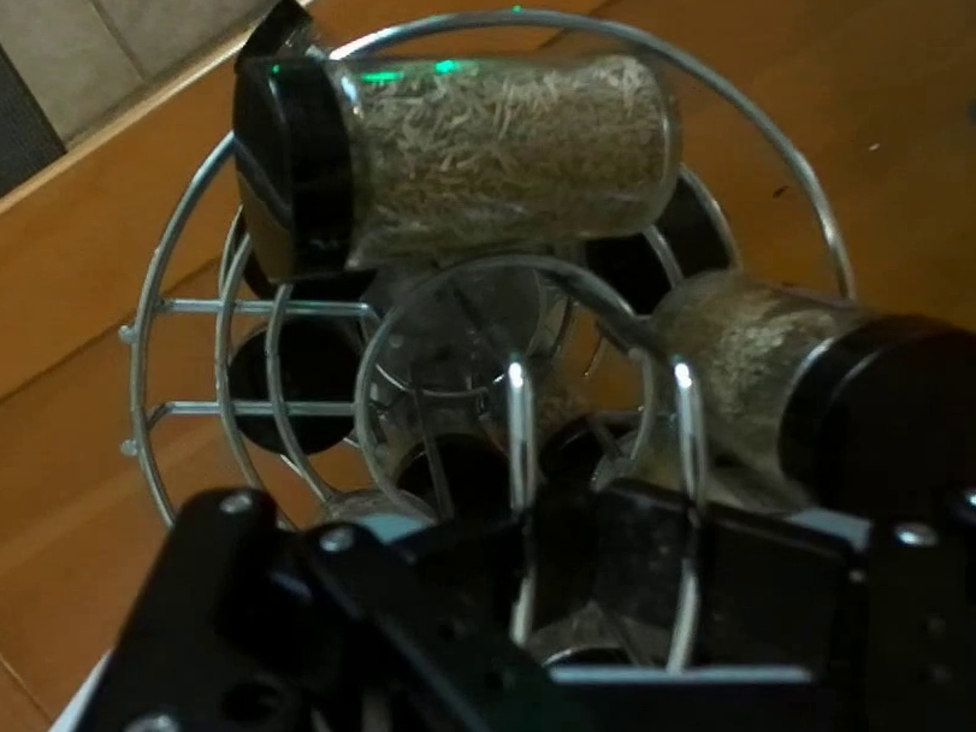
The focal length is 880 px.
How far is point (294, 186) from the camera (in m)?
0.169
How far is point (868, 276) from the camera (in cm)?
49.1
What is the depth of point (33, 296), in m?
0.467
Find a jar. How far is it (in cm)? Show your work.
Position in the image: (414, 158)
Edges: (452, 59), (463, 252)
Span in the image = sqrt((463 - 452)^2 + (252 - 59)^2) = 193 px
Real span ≈ 4.1 cm
Depth = focal length * real span / span in the image = 880 * 4.1 / 193 = 18.7 cm
